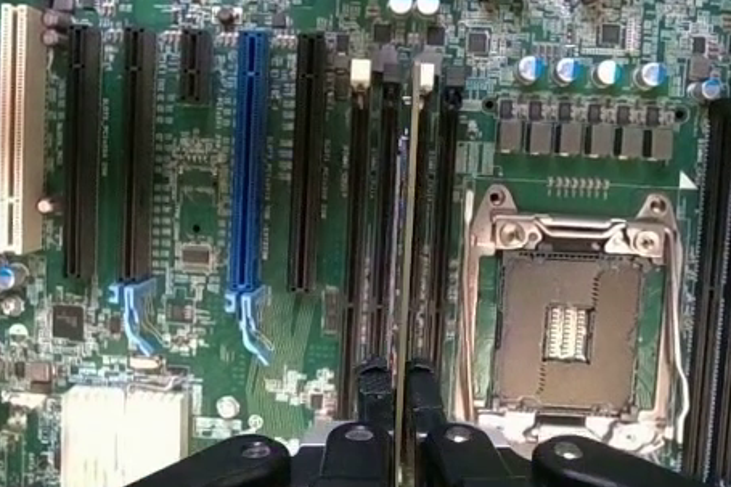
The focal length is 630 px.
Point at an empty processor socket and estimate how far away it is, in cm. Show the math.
Pixel: (571, 320)
Edge pixels: (562, 408), (573, 256)
Span in pixels = sqrt((573 - 562)^2 + (408 - 256)^2) = 152 px
Actual span: about 5.5 cm
Distance from the camera = focal length * actual span / span in pixels = 630 * 5.5 / 152 = 22.8 cm
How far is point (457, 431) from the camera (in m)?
0.115
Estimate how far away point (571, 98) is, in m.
0.221
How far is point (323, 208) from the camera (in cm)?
22.8
